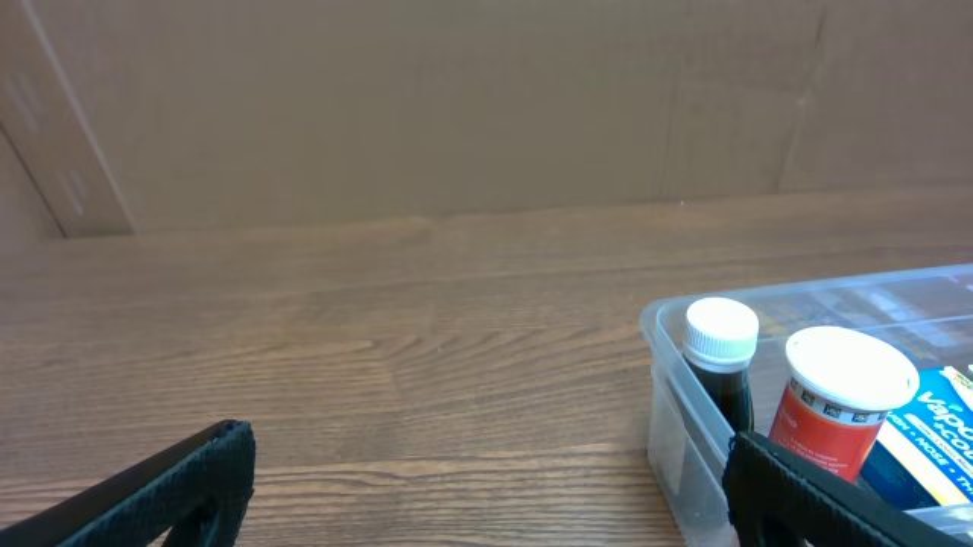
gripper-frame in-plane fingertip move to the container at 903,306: right 0.223 meters, down 0.058 meters
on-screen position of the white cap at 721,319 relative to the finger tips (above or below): above
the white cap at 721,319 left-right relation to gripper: right
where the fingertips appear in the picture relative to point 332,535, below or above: above
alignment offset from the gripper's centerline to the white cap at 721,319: right 0.100 meters, down 0.038 meters
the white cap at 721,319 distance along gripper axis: 0.110 meters
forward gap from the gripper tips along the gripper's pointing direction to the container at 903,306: 0.157 meters
